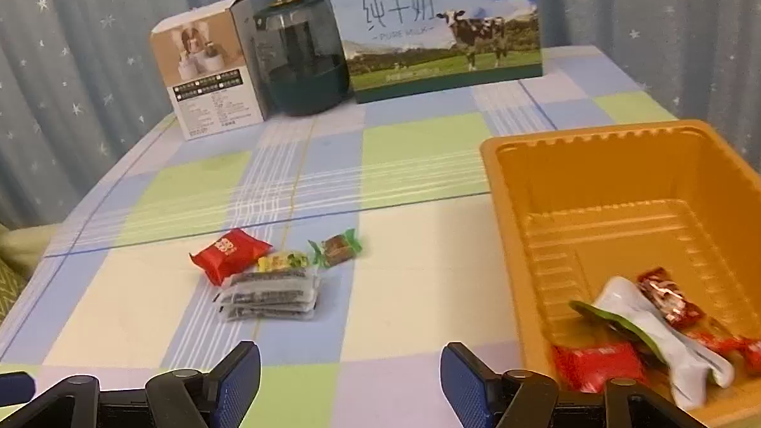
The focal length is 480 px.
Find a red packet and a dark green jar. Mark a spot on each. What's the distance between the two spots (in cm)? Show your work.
Red packet: at (230, 254), depth ≈ 40.9 cm
Dark green jar: at (301, 56), depth ≈ 63.6 cm
Offset across the image ≈ 27.3 cm
Depth offset = 63.6 - 40.9 = 22.7 cm
Total distance = √(offset across the image² + depth offset²) = √(27.3² + 22.7²) = 35.5 cm
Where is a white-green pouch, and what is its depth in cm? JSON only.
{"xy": [660, 339], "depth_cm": 23.1}
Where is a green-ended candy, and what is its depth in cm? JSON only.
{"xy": [336, 248], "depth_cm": 39.8}
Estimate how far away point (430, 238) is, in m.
0.400
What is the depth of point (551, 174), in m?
0.368
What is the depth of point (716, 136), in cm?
30.6
